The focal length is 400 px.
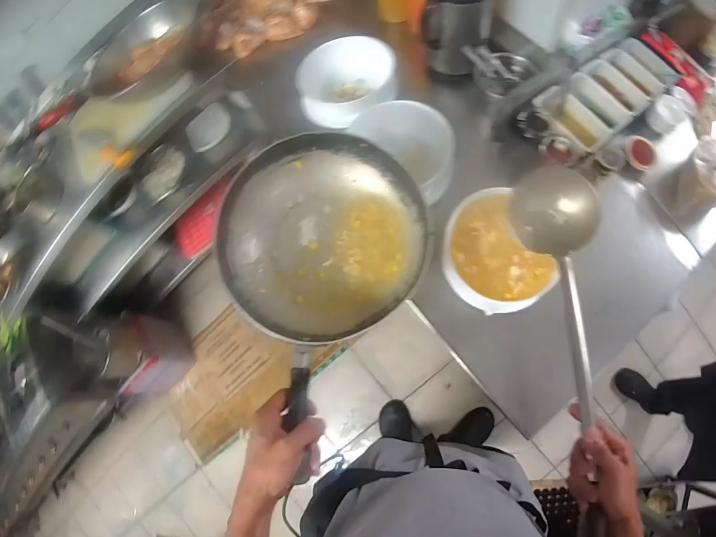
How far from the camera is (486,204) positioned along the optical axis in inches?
23.28

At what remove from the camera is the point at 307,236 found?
23.18 inches

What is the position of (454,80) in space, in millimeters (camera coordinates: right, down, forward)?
(182, -393, 734)

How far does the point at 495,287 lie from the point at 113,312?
4.871 feet

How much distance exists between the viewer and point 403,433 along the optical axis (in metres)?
1.393

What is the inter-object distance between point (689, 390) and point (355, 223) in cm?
132.8

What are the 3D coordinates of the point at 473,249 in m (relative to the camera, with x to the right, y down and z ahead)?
(0.173, -0.030, 0.578)

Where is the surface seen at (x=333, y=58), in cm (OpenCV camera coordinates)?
(-7.0, -43.4, 74.2)

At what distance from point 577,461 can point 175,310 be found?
156.8cm

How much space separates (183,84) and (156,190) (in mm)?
466

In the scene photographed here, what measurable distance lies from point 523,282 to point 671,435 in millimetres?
1426

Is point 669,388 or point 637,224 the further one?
point 669,388

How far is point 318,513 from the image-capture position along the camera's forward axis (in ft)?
1.696

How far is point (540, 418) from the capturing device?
556mm

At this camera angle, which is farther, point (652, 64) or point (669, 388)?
point (669, 388)

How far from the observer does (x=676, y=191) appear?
59.8cm

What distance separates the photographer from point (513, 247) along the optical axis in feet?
1.853

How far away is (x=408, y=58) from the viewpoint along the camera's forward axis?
0.886 meters

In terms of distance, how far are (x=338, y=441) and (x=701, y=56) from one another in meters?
1.757

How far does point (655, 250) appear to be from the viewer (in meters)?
0.587
